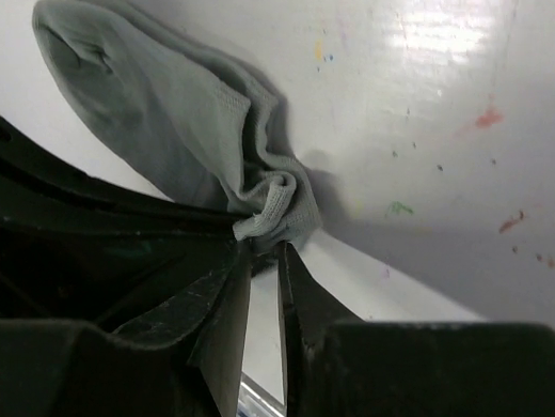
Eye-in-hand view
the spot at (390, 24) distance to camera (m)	0.096
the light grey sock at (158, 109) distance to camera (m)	0.170
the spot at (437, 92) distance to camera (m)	0.097
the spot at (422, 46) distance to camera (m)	0.093
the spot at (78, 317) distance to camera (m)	0.155
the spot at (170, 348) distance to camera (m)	0.051
